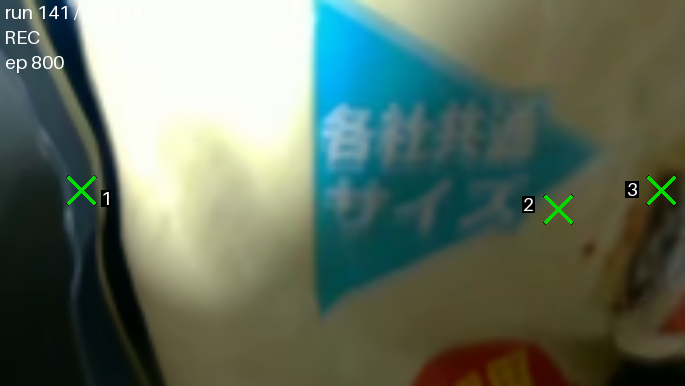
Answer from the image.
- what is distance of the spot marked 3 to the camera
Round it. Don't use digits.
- Three inches
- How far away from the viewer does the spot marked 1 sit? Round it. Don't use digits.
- Three inches
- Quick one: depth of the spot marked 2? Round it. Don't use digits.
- Three inches
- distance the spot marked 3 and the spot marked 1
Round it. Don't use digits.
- Three inches
